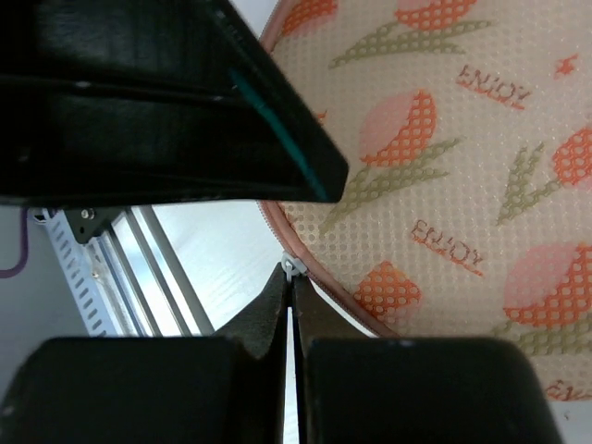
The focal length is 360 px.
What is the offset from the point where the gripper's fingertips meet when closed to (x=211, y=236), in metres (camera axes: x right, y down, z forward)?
(-0.059, -0.011, 0.115)

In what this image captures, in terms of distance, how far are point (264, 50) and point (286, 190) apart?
0.03 metres

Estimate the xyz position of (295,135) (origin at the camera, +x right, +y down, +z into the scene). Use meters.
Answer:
(0.000, -0.022, 0.090)

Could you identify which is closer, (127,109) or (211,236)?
(127,109)

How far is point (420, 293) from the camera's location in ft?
0.36

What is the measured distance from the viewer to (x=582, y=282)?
0.10 meters

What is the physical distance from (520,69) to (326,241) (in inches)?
3.12

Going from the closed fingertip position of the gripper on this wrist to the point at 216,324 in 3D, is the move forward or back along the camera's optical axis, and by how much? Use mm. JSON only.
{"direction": "forward", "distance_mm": 115}

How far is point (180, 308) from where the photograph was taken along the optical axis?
0.28 metres

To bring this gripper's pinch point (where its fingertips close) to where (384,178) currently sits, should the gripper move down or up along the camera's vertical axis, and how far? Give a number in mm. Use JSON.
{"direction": "up", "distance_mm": 35}

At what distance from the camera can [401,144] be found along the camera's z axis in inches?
4.43

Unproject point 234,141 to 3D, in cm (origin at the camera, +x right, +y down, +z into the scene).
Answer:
(-1.4, -2.0, 8.8)

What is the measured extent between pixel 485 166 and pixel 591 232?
0.03 metres

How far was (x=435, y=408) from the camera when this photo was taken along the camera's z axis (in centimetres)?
3.1

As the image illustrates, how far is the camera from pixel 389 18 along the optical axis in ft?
0.39

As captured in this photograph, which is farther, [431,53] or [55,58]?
[431,53]

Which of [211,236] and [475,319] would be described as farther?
[211,236]

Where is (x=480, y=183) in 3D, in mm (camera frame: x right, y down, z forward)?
(55, -12, 107)

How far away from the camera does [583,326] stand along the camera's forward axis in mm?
101

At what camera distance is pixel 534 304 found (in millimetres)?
103

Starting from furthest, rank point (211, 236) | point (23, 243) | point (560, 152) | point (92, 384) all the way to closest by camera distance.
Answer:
point (23, 243), point (211, 236), point (560, 152), point (92, 384)

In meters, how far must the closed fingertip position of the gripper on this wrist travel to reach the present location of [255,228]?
0.10

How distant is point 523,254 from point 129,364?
108mm

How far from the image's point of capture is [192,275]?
0.27 meters

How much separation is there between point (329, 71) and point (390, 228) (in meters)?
0.06

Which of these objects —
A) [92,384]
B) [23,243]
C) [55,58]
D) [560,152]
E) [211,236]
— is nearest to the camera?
[92,384]

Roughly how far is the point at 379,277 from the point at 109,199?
78 millimetres
